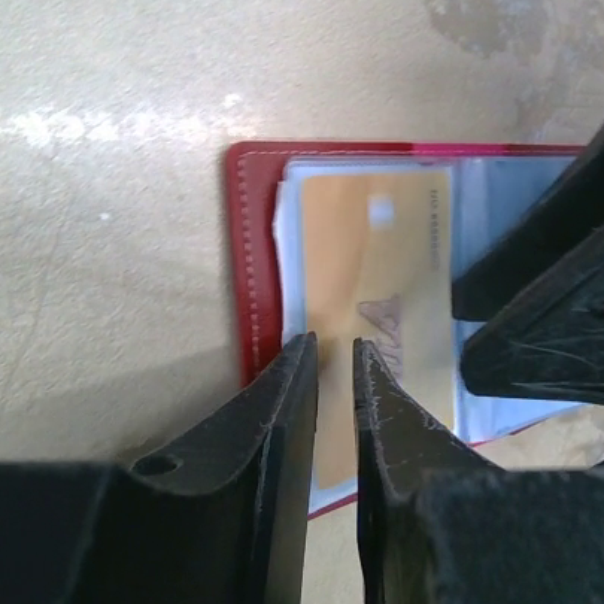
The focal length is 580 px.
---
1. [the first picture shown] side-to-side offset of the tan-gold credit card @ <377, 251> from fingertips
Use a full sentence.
Seen from the wrist camera, the tan-gold credit card @ <377, 251> is offset from the fingertips by 1.2 cm right.
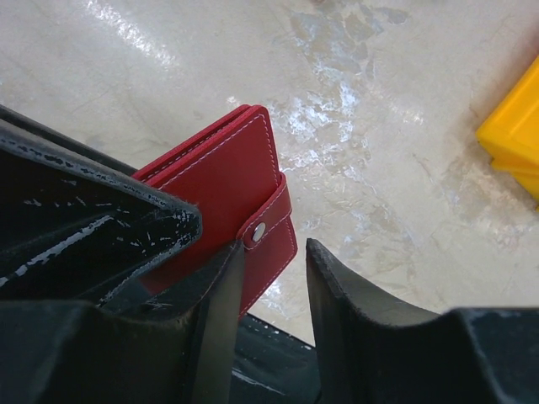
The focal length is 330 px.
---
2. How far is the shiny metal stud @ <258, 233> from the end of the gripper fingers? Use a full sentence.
The distance separating the shiny metal stud @ <258, 233> from the fingertips is 0.9 cm.
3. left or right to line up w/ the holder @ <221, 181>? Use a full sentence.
Aligning the TCP with the holder @ <221, 181> requires a shift to the left.
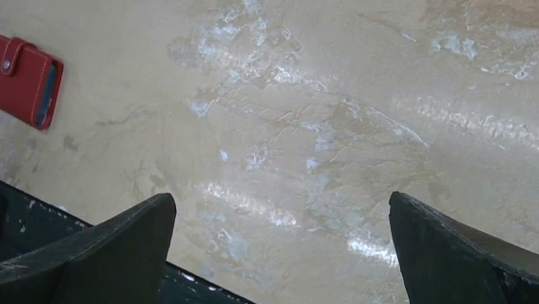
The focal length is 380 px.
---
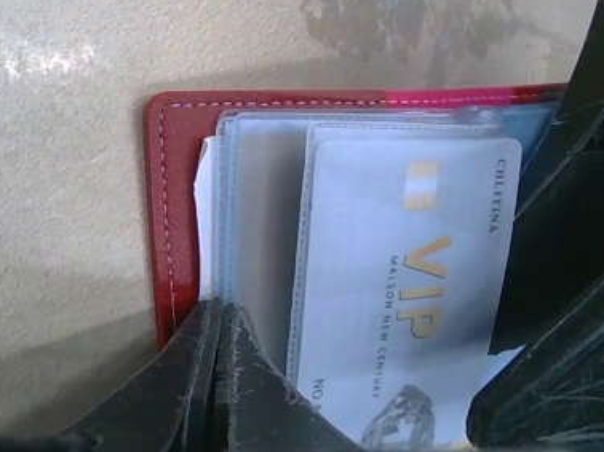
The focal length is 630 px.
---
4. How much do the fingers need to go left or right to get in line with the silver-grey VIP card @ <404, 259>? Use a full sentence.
I need to move sideways to line up with the silver-grey VIP card @ <404, 259>, and the move is 4.4 cm right.
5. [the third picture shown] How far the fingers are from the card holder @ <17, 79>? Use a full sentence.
Measured at the fingertips, my distance to the card holder @ <17, 79> is 37.1 cm.
